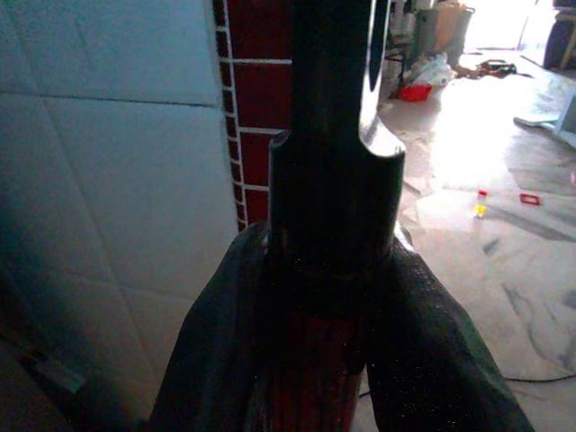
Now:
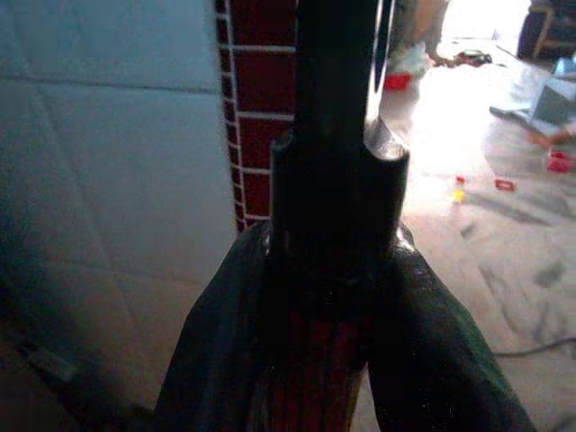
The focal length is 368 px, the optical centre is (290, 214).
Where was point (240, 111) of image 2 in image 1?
[241, 126]
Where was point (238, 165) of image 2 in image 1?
[240, 181]
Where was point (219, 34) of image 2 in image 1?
[219, 48]
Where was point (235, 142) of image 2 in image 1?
[236, 158]
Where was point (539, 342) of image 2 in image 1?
[569, 368]
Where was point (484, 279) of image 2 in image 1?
[508, 299]
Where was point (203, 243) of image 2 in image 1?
[206, 259]
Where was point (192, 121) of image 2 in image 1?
[193, 136]
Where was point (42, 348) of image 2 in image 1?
[52, 358]
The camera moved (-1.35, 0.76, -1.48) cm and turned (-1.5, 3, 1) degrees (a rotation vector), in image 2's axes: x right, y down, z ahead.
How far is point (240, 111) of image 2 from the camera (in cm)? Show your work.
In image 1: (241, 126)
Lens distortion: small
Without the rotation = (241, 126) rotated by (1.5, -3, -1) degrees = (219, 116)
Disparity in x = 219 - 240 = -21 px
Pixels from centre = 219 - 290 = -71 px
Depth = (focal length * move right - pixels from centre * move ahead) / disparity = (368 * (-1.35) - (-71) * (-1.48)) / (-21) = (-496.8 - 105.08) / (-21) = -601.88 / (-21) = 28.7 cm
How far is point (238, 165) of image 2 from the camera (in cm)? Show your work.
In image 1: (240, 181)
Lens distortion: small
Without the rotation = (240, 181) rotated by (1.5, -3, -1) degrees = (219, 172)
Disparity in x = 219 - 238 = -19 px
Pixels from centre = 219 - 290 = -71 px
Depth = (focal length * move right - pixels from centre * move ahead) / disparity = (368 * (-1.35) - (-71) * (-1.48)) / (-19) = (-496.8 - 105.08) / (-19) = -601.88 / (-19) = 31.7 cm
